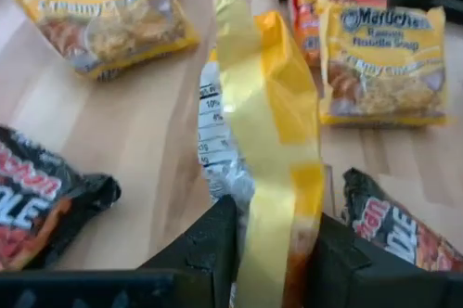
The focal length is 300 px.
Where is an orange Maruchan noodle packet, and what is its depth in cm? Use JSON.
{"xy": [302, 12], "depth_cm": 32.2}
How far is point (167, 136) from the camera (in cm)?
24.9
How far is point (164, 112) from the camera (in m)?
0.261
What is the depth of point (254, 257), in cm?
7.5
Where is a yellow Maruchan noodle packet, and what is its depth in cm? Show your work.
Pixel: (114, 26)
Edges: (42, 33), (195, 33)
Size in pixels = 195 - 42 = 153 px
Physical size ~ 13.1 cm
Depth = focal length * physical size / size in pixels = 300 * 13.1 / 153 = 25.7 cm
